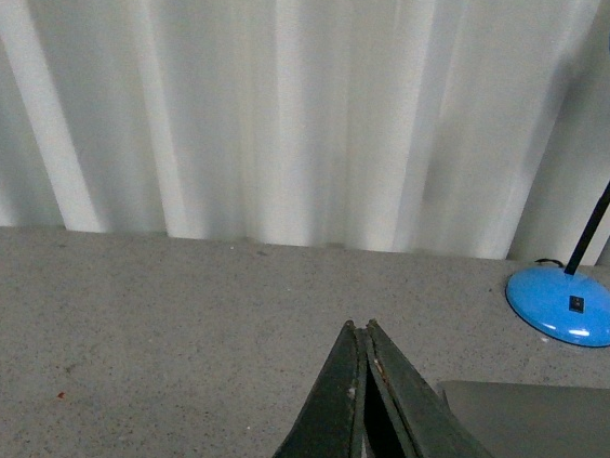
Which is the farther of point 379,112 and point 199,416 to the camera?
point 379,112

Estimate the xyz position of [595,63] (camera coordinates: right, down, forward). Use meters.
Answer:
(0.334, -0.190, 0.492)

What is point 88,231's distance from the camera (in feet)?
2.087

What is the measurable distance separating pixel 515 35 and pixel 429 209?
23.5 cm

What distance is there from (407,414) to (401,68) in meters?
0.480

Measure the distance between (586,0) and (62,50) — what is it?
58.2 cm

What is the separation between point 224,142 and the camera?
58.0 centimetres

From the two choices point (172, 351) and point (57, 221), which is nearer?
point (172, 351)

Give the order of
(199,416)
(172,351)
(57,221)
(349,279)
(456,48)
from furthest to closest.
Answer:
(57,221) > (349,279) > (456,48) > (172,351) > (199,416)

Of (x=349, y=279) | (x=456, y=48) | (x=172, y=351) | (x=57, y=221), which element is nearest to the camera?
(x=172, y=351)

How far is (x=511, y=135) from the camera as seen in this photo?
534mm

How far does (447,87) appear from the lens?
1.711 ft

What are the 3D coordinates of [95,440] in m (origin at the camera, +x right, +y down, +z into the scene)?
(-0.174, 0.176, 0.354)

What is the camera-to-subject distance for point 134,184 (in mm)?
624

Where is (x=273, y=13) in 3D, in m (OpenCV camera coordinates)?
(-0.034, -0.228, 0.466)

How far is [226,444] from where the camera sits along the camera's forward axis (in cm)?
35.6

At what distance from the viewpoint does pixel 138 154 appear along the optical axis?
1.955 ft

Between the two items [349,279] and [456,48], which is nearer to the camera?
[456,48]

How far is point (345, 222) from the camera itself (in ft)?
2.063

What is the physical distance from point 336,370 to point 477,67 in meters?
0.525

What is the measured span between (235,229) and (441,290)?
307 millimetres

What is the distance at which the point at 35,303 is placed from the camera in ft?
1.631

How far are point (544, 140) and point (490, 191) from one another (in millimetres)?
89
